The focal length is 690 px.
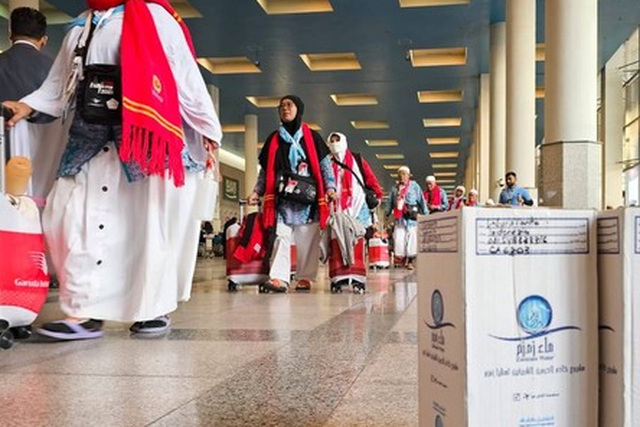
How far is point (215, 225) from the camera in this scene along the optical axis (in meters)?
36.7

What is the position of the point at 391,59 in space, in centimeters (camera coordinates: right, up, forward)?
(243, 522, 2328)

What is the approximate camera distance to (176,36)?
4.13 m

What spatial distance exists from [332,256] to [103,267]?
4.08 metres

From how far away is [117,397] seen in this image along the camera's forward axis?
2437 millimetres

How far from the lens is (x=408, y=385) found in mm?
2530

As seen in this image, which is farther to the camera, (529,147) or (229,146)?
(229,146)

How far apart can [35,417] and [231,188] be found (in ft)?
153

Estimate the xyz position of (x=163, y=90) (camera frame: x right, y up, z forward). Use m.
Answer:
(-0.86, 0.68, 3.88)

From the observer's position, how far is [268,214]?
291 inches

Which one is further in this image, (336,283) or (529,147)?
(529,147)

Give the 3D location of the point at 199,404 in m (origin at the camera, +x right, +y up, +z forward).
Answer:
(-0.39, -0.63, 2.30)

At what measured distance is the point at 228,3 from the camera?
18.2 metres

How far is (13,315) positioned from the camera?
3.61 meters

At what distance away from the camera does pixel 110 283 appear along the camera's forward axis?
3.90 metres

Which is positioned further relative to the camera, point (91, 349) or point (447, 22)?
point (447, 22)

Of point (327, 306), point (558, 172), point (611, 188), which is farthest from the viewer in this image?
point (611, 188)

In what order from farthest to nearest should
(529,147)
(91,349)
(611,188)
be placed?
(611,188)
(529,147)
(91,349)

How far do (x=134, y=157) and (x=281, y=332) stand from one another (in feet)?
4.40

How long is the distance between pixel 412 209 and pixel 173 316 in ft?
31.8

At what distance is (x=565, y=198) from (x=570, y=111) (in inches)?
50.7

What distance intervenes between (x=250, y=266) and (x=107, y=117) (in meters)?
4.09

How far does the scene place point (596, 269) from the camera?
1365 mm
